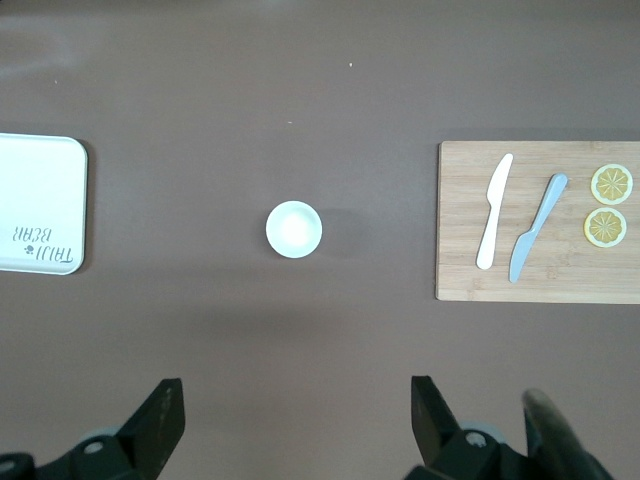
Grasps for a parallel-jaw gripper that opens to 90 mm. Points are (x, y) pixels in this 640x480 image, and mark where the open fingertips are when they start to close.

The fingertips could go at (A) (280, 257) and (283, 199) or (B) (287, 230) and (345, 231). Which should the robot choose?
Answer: A

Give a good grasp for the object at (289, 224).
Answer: [[302, 259], [305, 200]]

